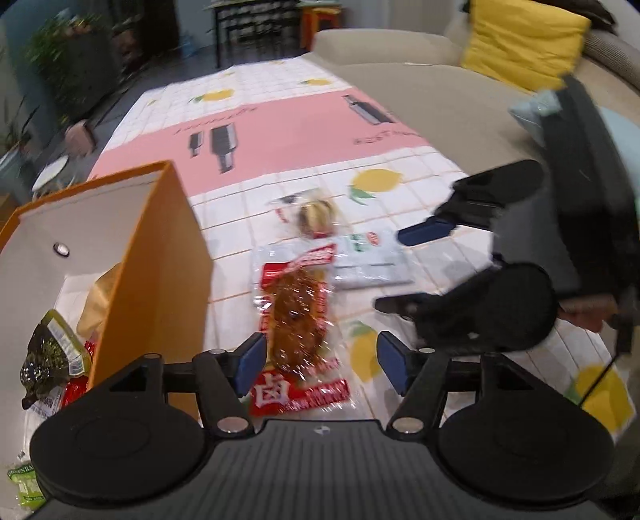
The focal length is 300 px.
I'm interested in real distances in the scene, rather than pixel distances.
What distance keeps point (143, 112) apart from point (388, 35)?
0.89m

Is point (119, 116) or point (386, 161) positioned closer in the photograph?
point (386, 161)

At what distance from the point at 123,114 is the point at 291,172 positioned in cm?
253.4

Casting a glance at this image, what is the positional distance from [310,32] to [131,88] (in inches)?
89.65

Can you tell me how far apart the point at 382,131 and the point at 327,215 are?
0.790 feet

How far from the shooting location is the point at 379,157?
1.256ft

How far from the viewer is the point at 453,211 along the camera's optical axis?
0.20m

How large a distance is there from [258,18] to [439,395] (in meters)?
4.25

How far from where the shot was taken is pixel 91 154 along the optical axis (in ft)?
4.61

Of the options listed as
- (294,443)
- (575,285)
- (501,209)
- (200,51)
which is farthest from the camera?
(200,51)

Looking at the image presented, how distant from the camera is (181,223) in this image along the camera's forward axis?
19.8cm

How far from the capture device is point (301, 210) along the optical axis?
0.27m

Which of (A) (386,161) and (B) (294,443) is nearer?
(B) (294,443)

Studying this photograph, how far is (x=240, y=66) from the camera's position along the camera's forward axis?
0.80 metres

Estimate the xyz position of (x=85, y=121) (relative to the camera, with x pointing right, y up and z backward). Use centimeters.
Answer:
(-152.1, 95.1, -127.9)

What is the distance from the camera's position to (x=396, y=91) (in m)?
0.57

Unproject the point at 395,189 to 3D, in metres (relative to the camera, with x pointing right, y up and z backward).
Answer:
(0.088, 0.095, -0.338)

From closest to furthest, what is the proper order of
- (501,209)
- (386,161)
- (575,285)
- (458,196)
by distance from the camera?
(575,285), (501,209), (458,196), (386,161)

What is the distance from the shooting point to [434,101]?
54.2 centimetres

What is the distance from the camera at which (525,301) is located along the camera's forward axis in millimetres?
121

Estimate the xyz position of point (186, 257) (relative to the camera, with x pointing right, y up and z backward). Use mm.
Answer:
(-100, 9, -205)

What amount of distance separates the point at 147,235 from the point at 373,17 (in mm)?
2678

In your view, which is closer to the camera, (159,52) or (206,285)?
(206,285)
